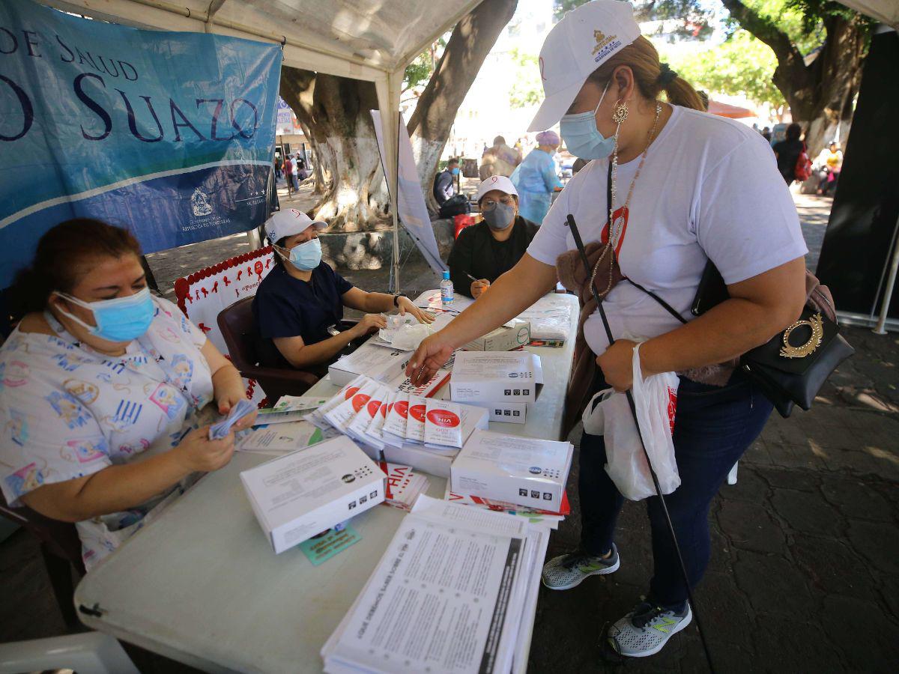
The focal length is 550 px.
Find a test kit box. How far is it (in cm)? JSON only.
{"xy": [312, 490], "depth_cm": 83.0}
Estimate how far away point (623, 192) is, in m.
0.926
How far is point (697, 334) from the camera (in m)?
0.833
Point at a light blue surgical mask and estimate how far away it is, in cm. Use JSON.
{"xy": [116, 315], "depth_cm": 94.5}
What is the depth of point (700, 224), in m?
0.824
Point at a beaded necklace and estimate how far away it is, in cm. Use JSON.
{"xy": [611, 203], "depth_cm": 95.1}
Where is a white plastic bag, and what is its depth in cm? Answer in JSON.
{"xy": [628, 437], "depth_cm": 97.0}
